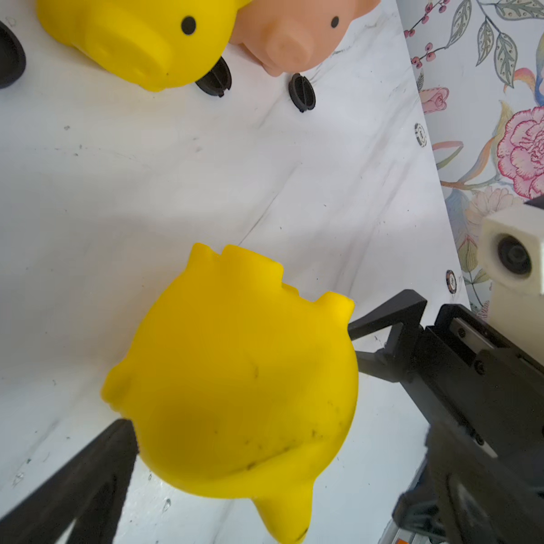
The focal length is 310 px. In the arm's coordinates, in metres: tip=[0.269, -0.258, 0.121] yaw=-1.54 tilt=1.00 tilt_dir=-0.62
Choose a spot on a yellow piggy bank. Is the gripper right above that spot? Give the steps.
Yellow piggy bank: at (233, 384)
Going straight down, the gripper lands at: (150, 400)
Gap right in the picture ≈ -0.010 m, ignoring height (the point only appears right of the landing spot because of the viewpoint)
Gap up in the picture ≈ 0.014 m
Picture right, in the arm's axes = (cos(yaw), sin(yaw)) = (cos(-1.54), sin(-1.54)) = (0.031, -1.000)
Picture up, in the arm's axes = (-sin(yaw), cos(yaw)) = (1.000, 0.031)
Move = gap right * picture right + gap up * picture up = -0.010 * (0.031, -1.000) + 0.014 * (1.000, 0.031) = (0.014, 0.010) m
New position = tip + move = (0.269, -0.258) + (0.014, 0.010) = (0.283, -0.248) m
Distance to move = sqrt(0.014^2 + 0.010^2) = 0.017 m
Lined up (within 0.02 m)? 0.017 < 0.02, so yes
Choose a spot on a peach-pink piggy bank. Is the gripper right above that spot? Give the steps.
Peach-pink piggy bank: at (291, 32)
Going straight down, the gripper lands at: (150, 400)
Gap right in the picture ≈ 0.047 m
Gap up in the picture ≈ 0.230 m
Picture right, in the arm's axes = (cos(yaw), sin(yaw)) = (cos(-1.54), sin(-1.54)) = (0.031, -1.000)
Picture up, in the arm's axes = (-sin(yaw), cos(yaw)) = (1.000, 0.031)
Move = gap right * picture right + gap up * picture up = 0.047 * (0.031, -1.000) + 0.230 * (1.000, 0.031) = (0.231, -0.040) m
New position = tip + move = (0.269, -0.258) + (0.231, -0.040) = (0.500, -0.298) m
Distance to move = sqrt(0.231^2 + (-0.040)^2) = 0.234 m
Lined up (within 0.02 m)? 0.234 >= 0.02, so no
